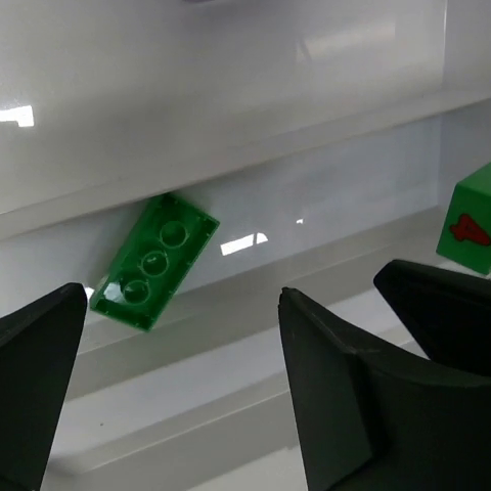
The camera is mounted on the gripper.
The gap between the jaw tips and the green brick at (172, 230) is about 4 centimetres.
